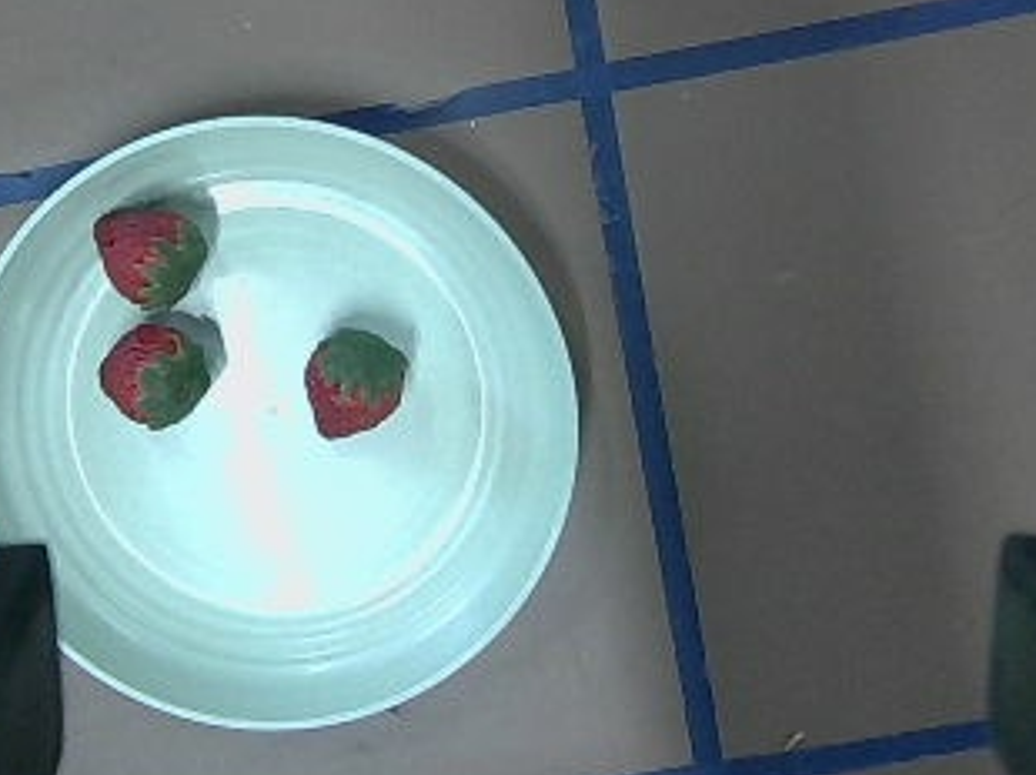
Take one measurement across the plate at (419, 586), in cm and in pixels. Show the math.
Actual span ~ 19.9 cm
Edge pixels: (83, 172), (456, 669)
Span in the image = sqrt((456 - 83)**2 + (669 - 172)**2) = 621 px
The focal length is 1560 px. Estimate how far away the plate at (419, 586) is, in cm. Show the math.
Distance = focal length * actual span / span in the image = 1560 * 19.9 / 621 = 50.0 cm
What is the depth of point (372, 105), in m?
0.504
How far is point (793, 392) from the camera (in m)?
0.507
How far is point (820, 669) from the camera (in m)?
0.516
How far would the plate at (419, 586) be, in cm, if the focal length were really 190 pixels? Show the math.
Distance = focal length * actual span / span in the image = 190 * 19.9 / 621 = 6.1 cm
